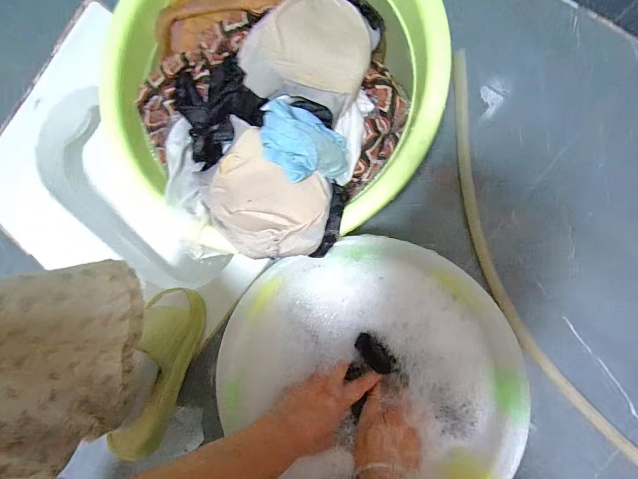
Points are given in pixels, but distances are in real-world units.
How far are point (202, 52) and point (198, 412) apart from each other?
1.681 feet

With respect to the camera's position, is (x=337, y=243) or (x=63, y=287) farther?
(x=337, y=243)

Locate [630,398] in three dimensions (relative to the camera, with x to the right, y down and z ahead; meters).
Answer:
(0.420, 0.215, 0.444)

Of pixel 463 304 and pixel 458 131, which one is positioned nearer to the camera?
pixel 463 304

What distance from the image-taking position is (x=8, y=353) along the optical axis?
269 millimetres

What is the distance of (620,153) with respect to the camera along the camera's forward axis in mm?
462

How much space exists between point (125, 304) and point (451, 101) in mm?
494

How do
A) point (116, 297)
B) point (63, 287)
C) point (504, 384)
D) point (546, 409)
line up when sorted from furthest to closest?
point (546, 409) > point (504, 384) > point (116, 297) > point (63, 287)

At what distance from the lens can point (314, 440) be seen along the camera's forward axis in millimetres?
395

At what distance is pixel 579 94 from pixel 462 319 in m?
0.371

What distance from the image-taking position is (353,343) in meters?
0.416

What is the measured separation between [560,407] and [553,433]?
0.038m

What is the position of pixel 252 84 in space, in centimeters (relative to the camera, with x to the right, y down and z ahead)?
(-7.4, -17.1, 36.4)

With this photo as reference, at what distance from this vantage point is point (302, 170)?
362 millimetres

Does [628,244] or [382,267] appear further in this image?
[628,244]

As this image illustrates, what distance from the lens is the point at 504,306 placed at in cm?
46.6

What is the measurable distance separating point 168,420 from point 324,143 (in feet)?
1.515

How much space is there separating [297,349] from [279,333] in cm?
3.0

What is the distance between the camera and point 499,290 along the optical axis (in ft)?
1.536

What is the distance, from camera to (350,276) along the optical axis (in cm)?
40.3

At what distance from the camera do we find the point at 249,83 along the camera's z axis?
1.201 ft

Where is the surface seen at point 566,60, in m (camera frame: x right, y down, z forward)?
(0.359, -0.259, 0.479)

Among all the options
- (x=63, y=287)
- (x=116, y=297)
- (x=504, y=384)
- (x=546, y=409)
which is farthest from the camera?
(x=546, y=409)
